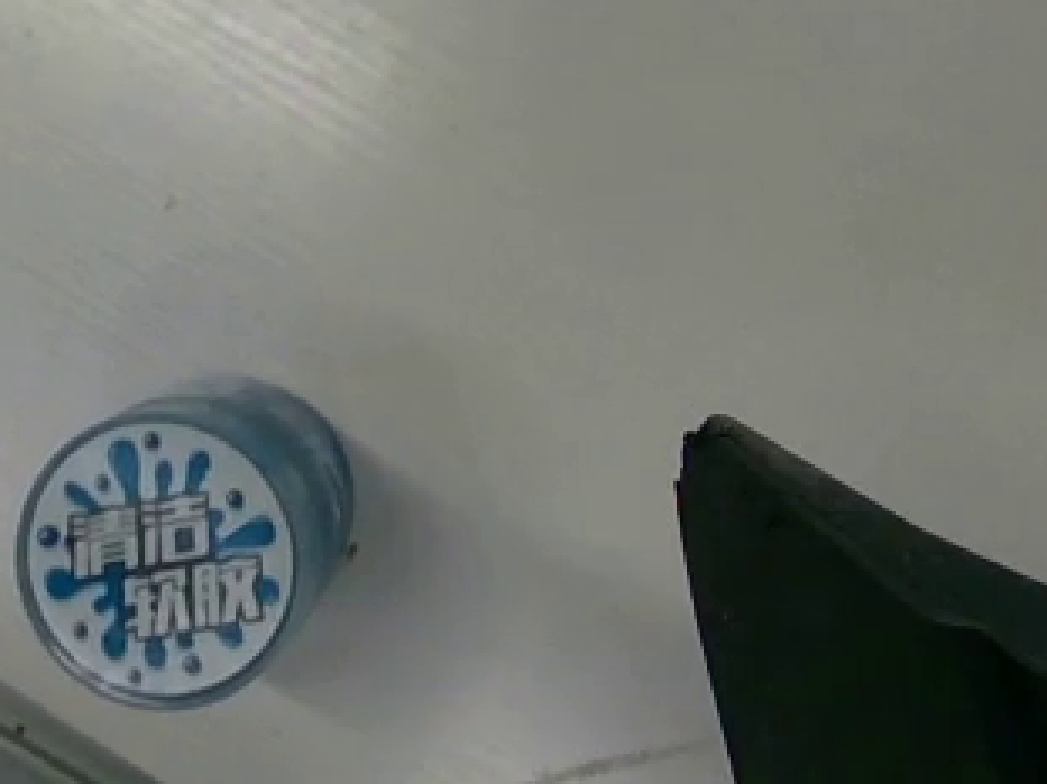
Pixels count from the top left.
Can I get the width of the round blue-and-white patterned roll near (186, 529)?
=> about 0.061 meters
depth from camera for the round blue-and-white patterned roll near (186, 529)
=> about 0.278 meters
